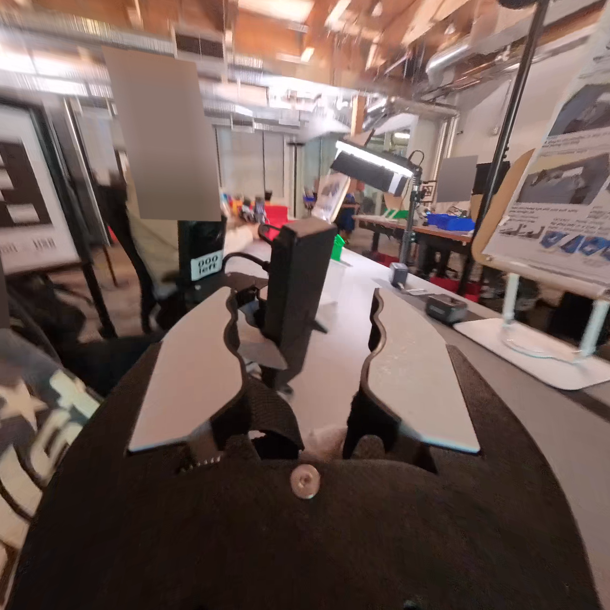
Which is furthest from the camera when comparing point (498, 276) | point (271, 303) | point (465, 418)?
point (498, 276)

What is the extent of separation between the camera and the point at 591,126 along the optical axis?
0.423m

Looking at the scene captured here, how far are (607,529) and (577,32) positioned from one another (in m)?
5.702

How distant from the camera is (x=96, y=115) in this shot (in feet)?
13.974

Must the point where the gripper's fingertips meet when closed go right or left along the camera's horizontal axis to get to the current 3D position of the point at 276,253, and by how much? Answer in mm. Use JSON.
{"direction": "left", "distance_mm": 19}

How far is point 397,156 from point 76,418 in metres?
1.025

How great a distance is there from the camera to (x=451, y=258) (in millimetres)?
3433

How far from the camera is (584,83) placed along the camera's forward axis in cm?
43.9

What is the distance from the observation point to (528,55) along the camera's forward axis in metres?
1.217

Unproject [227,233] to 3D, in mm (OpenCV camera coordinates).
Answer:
(-356, -332, 1182)

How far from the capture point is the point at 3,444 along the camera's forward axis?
21.7 cm

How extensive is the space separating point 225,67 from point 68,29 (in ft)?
6.047

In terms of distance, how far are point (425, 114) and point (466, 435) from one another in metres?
6.532

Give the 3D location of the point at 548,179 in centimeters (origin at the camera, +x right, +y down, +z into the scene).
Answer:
(44.4, -23.0, 46.7)

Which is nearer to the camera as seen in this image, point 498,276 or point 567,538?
point 567,538

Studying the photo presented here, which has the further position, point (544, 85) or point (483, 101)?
point (483, 101)

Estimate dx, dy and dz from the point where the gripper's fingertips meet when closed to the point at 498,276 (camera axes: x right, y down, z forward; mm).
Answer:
(1786, -255, 2223)

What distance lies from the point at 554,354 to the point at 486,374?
0.173 metres

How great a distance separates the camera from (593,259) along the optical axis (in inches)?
15.50

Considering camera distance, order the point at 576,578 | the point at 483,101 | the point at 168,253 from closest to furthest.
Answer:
the point at 576,578
the point at 168,253
the point at 483,101

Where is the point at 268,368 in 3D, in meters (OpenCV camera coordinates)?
(-0.034, 0.059, 0.238)

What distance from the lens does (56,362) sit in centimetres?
28.6

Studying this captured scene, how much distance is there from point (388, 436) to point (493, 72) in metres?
6.179

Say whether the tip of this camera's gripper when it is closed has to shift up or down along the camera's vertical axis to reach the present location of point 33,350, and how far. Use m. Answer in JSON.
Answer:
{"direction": "down", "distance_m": 0.057}

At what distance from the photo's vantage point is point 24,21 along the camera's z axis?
299.4 centimetres

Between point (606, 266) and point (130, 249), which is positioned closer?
point (606, 266)

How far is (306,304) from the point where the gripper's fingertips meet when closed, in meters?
0.068
